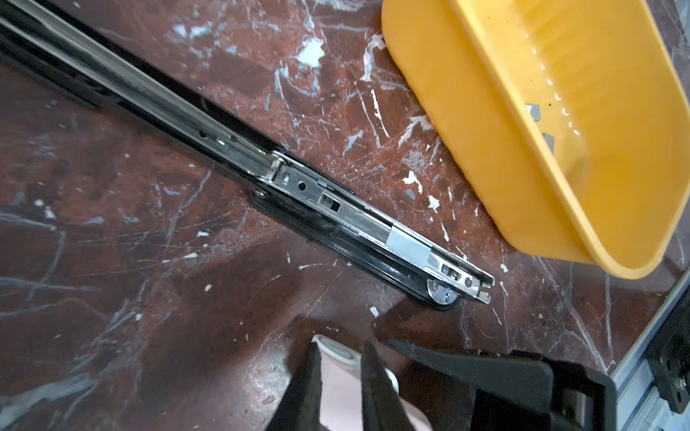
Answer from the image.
Along the viewing direction, how far away is the surface at (105, 247)? (Unit: inches) Reply in plain English.
In this image, the depth of the surface at (105, 247) is roughly 4.4 inches.

Please tell me the depth of the surface at (313, 124) as seen from the camera. (Unit: inches) Reply in plain English.
Relative to the camera, the surface at (313, 124) sits at a depth of 6.0 inches.

Using depth, how far is the surface at (105, 247) from the surface at (185, 71)? (Unit: inches) Reply in plain English.
As the crow flies, the surface at (105, 247) to the surface at (185, 71) is 3.6 inches.

Which of the surface at (173, 44) and the surface at (569, 270) is at the greater distance from the camera? Reply in plain English.
When the surface at (173, 44) and the surface at (569, 270) are compared by camera distance, the farther is the surface at (569, 270).

How far into the scene is the surface at (64, 245), counting from the camera? (Unit: inches) Reply in plain English.
Measured from the camera, the surface at (64, 245) is 4.2 inches away.

Estimate depth: the surface at (185, 71). (Unit: inches) Reply in plain English.
The surface at (185, 71) has a depth from the camera of 5.1 inches.

Please report the distance between the lens and the surface at (509, 399). (Unit: inches) Reply in plain English.
Looking through the camera, the surface at (509, 399) is about 4.7 inches away.

What's the straight distance from the surface at (313, 124) over to the surface at (173, 44)? (Unit: inches) Reply in plain English.
The actual distance between the surface at (313, 124) and the surface at (173, 44) is close to 3.2 inches.

